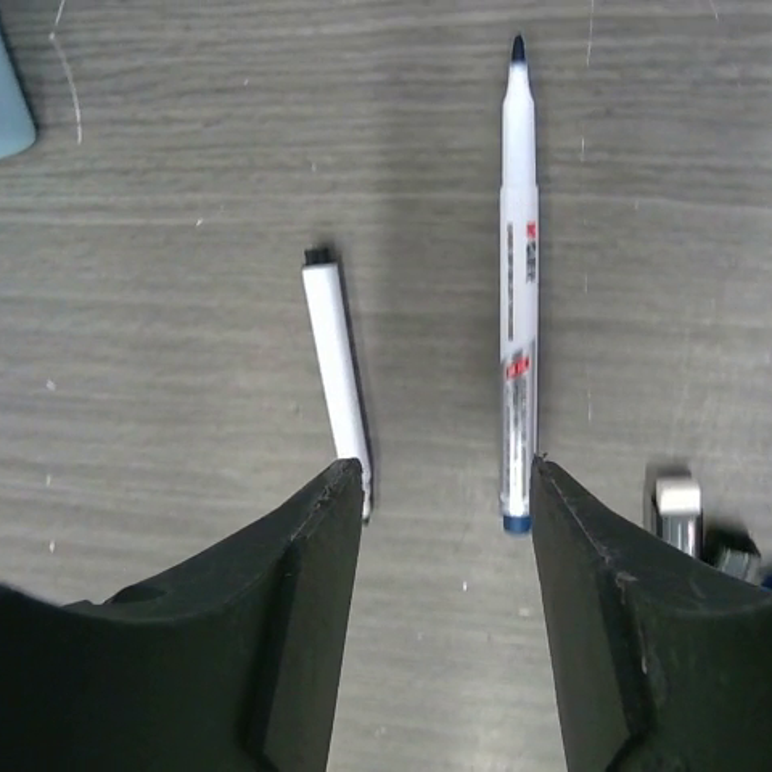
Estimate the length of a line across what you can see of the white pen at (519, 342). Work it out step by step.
Real size ≈ 13.4 cm
Opposite edges: (519, 36), (519, 533)
Size in the image = 533 − 36 = 497 px
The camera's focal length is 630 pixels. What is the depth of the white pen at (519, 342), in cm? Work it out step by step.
Distance = focal length × real size / size in the image = 630 × 13.4 / 497 = 17.0 cm
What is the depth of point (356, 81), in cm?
16.8
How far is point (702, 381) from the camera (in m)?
0.18
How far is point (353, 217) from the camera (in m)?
0.18
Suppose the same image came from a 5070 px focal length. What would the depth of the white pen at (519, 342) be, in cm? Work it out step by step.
Distance = focal length × real size / size in the image = 5070 × 13.4 / 497 = 136.7 cm
